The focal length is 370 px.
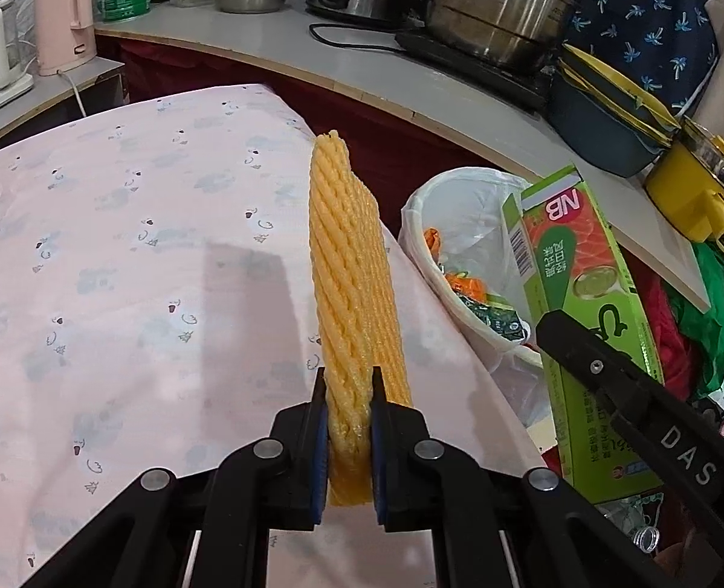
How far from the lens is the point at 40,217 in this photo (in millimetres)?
244

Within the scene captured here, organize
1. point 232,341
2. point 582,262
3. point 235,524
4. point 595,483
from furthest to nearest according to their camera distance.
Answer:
point 232,341 → point 582,262 → point 595,483 → point 235,524

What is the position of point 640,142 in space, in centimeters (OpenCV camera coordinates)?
(41.4, -21.6, 39.8)

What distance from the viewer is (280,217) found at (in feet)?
0.98

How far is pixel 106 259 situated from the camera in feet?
0.78

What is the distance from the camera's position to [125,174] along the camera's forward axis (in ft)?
0.97

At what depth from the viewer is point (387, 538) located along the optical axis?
0.566ft

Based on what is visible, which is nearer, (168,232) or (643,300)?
(168,232)

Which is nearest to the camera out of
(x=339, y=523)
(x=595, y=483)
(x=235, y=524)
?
(x=235, y=524)

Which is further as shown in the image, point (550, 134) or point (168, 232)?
point (550, 134)

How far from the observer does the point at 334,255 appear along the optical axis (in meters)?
0.12

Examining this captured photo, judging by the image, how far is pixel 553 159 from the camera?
0.44 metres

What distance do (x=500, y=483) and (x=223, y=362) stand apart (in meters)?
0.18

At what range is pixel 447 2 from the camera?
468 mm

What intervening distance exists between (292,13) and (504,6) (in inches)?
18.94

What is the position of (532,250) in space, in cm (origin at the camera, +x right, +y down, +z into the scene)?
(8.7, -2.2, 17.5)

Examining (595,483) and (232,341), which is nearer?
(595,483)

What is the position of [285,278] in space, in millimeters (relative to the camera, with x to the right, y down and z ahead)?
(-55, -11, 262)

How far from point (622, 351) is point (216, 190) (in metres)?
0.32

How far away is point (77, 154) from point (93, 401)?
293 mm

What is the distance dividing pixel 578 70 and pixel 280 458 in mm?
604

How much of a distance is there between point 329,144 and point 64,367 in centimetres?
21.6

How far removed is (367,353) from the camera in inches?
4.19
